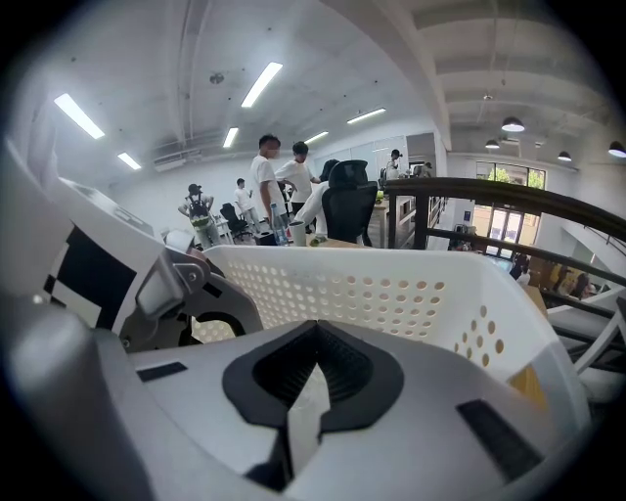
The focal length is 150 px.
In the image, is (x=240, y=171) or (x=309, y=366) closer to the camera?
(x=309, y=366)

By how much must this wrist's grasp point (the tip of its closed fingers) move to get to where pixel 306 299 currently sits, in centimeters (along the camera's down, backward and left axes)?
(0.7, -5.9, 0.6)

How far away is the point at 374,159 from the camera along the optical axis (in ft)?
14.19

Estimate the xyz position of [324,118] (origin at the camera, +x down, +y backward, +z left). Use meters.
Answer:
(-4.668, -4.328, -0.231)

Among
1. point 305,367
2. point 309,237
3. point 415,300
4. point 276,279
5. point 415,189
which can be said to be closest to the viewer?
point 305,367

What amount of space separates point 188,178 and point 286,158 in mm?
3540

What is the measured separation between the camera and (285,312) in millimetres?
191

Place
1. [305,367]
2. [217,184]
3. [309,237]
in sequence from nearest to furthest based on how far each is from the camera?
[305,367], [309,237], [217,184]

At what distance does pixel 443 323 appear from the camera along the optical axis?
0.11m

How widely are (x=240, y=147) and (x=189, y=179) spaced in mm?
2063

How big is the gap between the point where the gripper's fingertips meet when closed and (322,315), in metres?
0.06

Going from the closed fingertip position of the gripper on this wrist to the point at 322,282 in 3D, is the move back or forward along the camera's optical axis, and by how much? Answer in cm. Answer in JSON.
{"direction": "forward", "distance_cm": 4.4}

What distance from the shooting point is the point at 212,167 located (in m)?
4.00

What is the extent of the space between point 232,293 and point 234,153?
19.945ft

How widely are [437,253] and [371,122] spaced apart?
5694 mm

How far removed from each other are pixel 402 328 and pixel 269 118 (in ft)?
18.97

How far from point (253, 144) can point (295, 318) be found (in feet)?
20.66

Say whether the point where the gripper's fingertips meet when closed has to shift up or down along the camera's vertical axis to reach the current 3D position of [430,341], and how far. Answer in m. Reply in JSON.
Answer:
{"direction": "down", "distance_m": 0.051}

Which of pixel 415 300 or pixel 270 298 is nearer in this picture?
pixel 415 300

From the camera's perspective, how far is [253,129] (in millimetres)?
4182

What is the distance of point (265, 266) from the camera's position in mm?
176

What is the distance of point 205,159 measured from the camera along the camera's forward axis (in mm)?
3754

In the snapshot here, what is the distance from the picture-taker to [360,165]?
834 mm

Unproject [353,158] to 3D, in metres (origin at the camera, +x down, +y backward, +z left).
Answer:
(-3.197, -4.687, -1.264)

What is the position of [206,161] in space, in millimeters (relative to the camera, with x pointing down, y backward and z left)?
(-2867, -3813, 3675)

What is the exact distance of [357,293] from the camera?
0.14m

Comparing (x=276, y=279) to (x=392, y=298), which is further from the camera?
(x=276, y=279)
